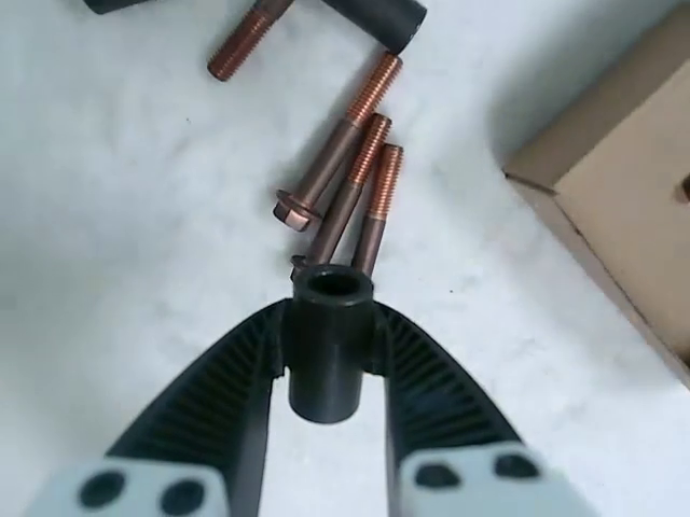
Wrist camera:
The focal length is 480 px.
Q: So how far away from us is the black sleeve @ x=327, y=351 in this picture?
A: 11.6 centimetres
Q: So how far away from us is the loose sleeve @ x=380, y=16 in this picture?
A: 16.4 centimetres
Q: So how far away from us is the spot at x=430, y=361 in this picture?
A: 10.9 centimetres
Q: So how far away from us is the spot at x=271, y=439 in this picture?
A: 23.0 centimetres
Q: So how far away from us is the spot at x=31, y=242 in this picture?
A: 19.8 centimetres
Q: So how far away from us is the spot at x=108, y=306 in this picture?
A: 20.8 centimetres
